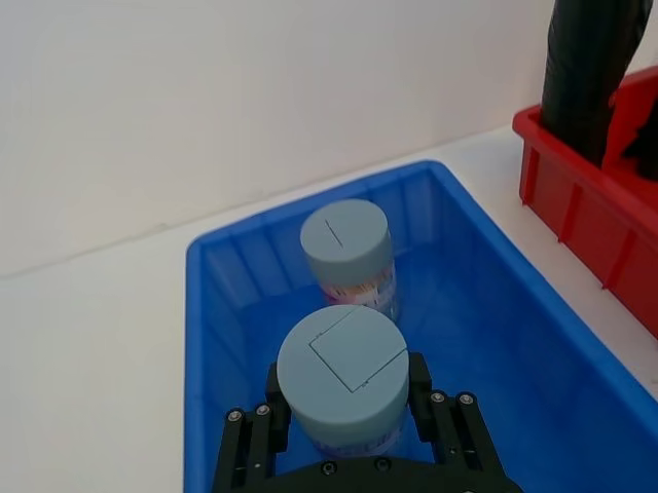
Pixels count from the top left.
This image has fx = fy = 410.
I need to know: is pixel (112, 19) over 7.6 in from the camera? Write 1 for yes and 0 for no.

1

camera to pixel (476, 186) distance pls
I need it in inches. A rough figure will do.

14 in

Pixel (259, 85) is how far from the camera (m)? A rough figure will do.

0.33 m

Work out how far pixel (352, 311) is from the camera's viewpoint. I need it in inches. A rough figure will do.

7 in

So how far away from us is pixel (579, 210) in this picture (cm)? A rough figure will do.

26 cm

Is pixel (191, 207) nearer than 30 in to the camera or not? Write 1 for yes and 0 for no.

1

